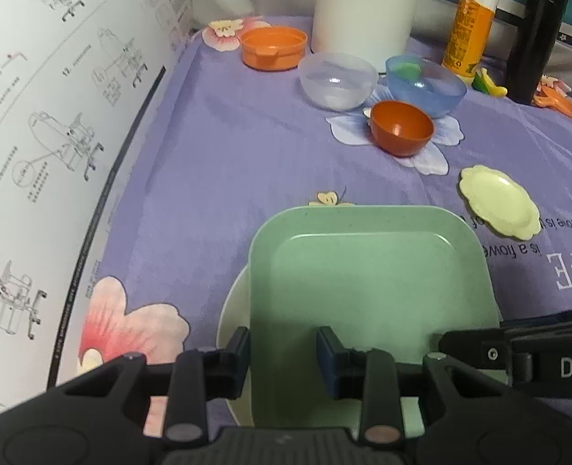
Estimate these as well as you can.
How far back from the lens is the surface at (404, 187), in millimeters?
It's 290 mm away.
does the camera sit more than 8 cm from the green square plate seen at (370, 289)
yes
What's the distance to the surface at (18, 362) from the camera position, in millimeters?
Around 188 mm.
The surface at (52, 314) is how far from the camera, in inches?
Looks like 9.0 in.
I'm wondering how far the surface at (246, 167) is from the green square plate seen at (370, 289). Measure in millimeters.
The distance is about 170 mm.
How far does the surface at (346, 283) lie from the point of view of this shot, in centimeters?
18.3 cm, roughly.
